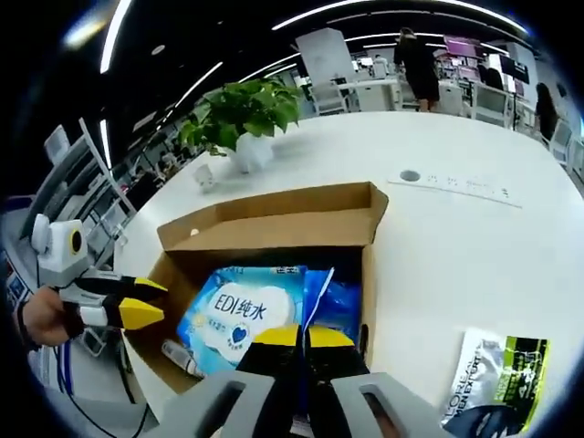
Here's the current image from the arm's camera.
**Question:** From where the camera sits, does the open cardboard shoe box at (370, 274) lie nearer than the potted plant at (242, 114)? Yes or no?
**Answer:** Yes.

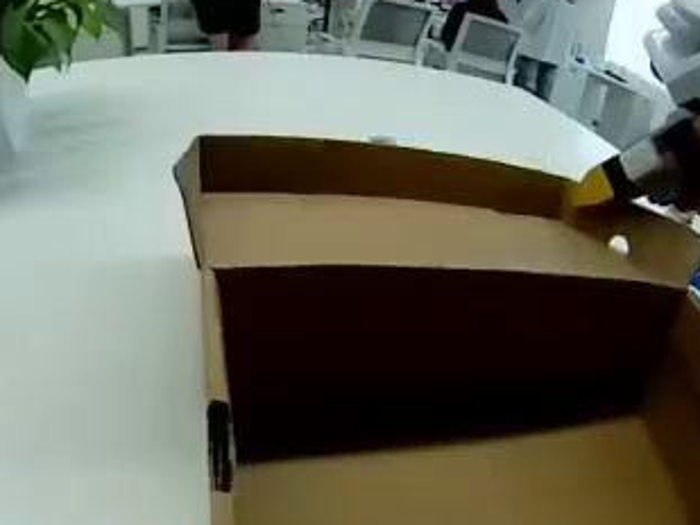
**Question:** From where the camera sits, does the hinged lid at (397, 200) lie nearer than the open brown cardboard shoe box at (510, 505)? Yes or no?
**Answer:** No.

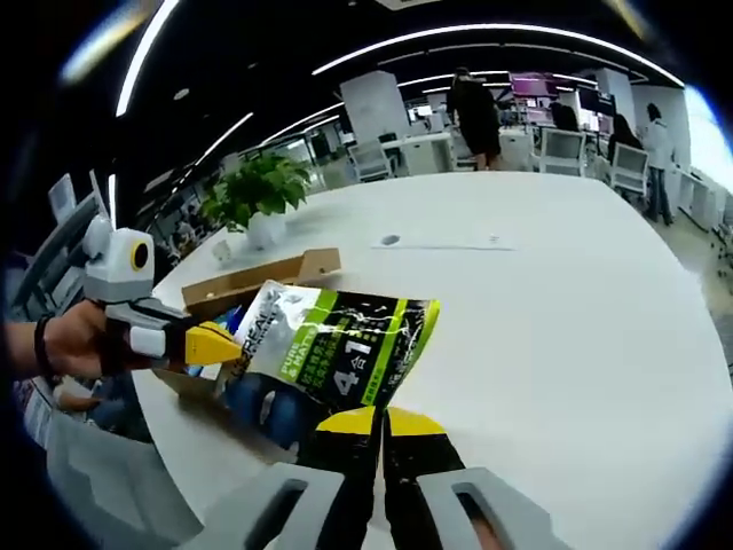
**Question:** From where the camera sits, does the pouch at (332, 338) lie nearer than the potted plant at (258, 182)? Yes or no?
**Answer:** Yes.

